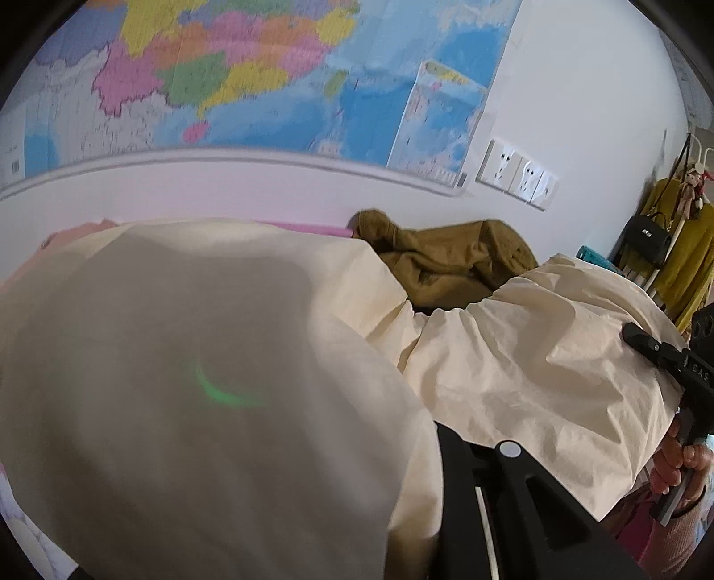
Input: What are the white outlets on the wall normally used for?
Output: They are used to plug in electrical devices for power.
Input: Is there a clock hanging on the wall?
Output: No, there isn't
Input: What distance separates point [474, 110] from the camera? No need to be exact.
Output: 325 mm
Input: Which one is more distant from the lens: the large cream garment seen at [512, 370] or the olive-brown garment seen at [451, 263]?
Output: the olive-brown garment
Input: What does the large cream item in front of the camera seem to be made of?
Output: Fabric
